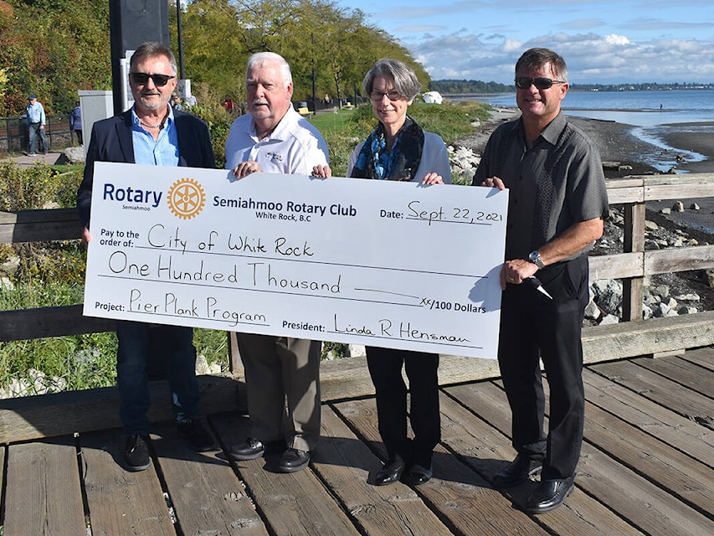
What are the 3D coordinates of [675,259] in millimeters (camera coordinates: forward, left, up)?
(5549, -2104, 58)

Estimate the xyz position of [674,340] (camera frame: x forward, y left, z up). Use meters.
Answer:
(5.46, -2.06, -0.47)

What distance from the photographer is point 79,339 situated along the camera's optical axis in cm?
693

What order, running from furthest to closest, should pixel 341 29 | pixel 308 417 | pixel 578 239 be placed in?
pixel 341 29 > pixel 308 417 > pixel 578 239

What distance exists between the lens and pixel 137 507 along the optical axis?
140 inches

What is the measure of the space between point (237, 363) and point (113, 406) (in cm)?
71

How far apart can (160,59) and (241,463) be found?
190 cm

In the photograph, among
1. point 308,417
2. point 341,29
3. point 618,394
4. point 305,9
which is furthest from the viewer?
point 341,29

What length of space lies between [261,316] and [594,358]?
250cm

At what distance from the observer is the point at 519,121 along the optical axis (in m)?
3.48

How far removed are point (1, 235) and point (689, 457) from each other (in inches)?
137

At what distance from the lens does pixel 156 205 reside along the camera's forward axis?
3791 mm

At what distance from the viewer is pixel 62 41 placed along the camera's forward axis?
127ft

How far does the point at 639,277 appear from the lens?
545 cm

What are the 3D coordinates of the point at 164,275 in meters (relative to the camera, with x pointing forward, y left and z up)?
(3.84, 0.88, -0.03)

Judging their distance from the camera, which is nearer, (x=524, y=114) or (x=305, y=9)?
(x=524, y=114)

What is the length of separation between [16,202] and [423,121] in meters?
34.2

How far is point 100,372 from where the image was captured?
633 cm

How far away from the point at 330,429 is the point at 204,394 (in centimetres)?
70

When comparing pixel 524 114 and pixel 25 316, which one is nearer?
pixel 524 114

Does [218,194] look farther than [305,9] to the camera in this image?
No

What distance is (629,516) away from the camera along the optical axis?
3.44 meters

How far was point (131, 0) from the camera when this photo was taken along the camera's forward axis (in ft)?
14.8
